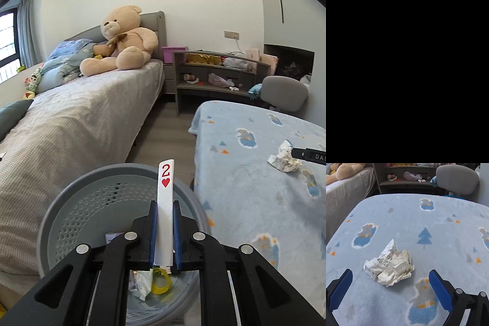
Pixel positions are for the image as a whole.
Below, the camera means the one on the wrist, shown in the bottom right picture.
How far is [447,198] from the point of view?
0.355 metres

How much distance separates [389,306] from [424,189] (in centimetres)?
151.9

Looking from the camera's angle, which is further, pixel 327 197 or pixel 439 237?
pixel 327 197

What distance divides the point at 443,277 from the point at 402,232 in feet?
0.449

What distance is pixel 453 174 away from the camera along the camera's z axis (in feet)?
1.595

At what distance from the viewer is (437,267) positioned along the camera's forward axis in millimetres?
176

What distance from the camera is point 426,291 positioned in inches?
5.87

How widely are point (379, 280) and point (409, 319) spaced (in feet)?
0.273

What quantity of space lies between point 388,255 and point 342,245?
0.491 ft

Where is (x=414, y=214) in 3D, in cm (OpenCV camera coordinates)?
(2.1, -8.9, 28.2)

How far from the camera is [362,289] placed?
148 mm

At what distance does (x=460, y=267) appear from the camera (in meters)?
0.173

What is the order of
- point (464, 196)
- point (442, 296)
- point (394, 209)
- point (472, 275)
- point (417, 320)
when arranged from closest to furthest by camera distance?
point (442, 296) → point (417, 320) → point (472, 275) → point (394, 209) → point (464, 196)

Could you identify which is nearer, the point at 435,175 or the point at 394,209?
the point at 394,209

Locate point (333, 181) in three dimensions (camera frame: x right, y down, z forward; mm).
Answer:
(-866, -790, 758)

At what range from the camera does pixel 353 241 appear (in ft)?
0.720

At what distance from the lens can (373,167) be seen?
76.7 cm
